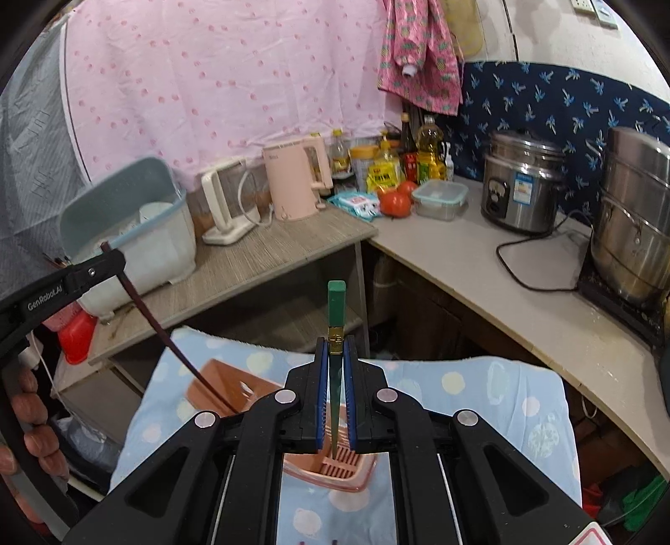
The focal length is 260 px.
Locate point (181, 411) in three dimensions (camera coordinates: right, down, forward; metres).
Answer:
(-0.263, 0.217, 0.341)

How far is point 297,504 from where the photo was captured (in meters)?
0.230

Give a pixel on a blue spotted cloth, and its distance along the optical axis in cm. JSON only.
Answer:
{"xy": [482, 398], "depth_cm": 28.8}

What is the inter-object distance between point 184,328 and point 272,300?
1.702 ft

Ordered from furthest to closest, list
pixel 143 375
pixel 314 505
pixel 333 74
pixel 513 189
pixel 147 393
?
pixel 333 74, pixel 143 375, pixel 513 189, pixel 147 393, pixel 314 505

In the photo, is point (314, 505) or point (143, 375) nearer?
point (314, 505)

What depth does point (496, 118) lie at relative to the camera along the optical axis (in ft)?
2.167

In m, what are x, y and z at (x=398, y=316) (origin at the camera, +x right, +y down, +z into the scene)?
(0.225, 0.125, 0.937)

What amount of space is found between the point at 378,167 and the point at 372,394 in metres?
0.812

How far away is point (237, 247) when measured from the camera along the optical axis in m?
0.660

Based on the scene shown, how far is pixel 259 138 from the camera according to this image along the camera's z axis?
2.353ft

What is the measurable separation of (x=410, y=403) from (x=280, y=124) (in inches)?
34.87

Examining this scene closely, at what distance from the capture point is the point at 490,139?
1.733ft

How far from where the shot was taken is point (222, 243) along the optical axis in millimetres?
675

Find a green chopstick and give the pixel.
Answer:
(336, 310)

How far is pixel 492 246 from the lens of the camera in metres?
0.550

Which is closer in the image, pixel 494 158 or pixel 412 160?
pixel 494 158

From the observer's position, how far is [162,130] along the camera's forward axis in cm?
51.9

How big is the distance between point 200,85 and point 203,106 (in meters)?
0.074
